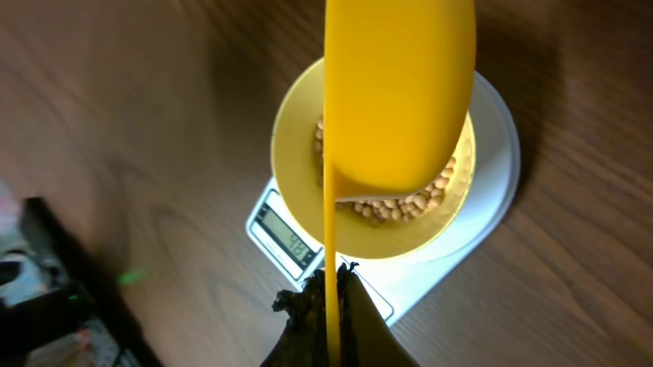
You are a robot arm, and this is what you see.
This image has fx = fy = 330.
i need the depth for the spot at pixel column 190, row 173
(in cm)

36.3

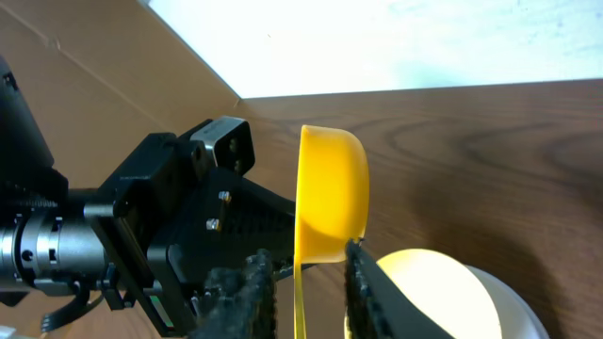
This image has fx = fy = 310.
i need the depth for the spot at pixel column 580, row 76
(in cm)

34.7

